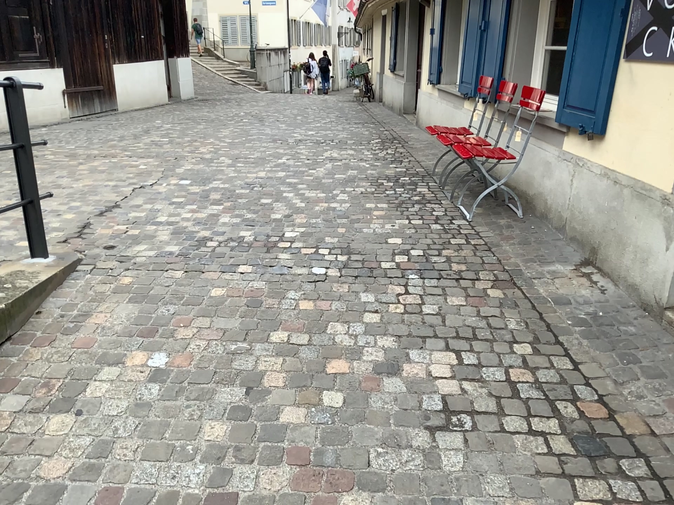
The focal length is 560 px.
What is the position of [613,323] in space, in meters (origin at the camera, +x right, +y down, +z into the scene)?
(1.35, 0.34, 2.67)

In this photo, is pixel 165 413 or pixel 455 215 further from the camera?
pixel 455 215

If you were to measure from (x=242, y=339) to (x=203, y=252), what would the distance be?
1104 millimetres

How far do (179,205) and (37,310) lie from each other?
1.82m

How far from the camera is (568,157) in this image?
138 inches

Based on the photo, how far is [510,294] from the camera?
2.97 m

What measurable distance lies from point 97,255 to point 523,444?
2.66 metres

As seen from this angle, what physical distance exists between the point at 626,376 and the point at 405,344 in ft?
2.99

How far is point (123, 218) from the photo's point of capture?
4.11 meters

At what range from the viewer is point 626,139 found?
2.88 meters

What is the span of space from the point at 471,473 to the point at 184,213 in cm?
307

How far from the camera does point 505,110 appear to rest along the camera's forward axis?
14.2 ft

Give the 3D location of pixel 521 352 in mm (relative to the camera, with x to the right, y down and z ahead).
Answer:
(839, 440, 2469)

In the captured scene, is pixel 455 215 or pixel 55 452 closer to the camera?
pixel 55 452

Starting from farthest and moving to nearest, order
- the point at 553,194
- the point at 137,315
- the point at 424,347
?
the point at 553,194, the point at 137,315, the point at 424,347

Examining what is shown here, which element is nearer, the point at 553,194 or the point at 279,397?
the point at 279,397

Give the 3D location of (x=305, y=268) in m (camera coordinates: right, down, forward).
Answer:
(-0.15, 0.09, 3.28)

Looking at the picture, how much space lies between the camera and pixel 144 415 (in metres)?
2.06

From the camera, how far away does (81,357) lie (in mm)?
2398

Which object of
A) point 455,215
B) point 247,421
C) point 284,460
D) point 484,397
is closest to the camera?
point 284,460

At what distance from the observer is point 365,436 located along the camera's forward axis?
197cm

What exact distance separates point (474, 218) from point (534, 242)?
1.90 feet

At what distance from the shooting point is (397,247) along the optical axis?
360 centimetres
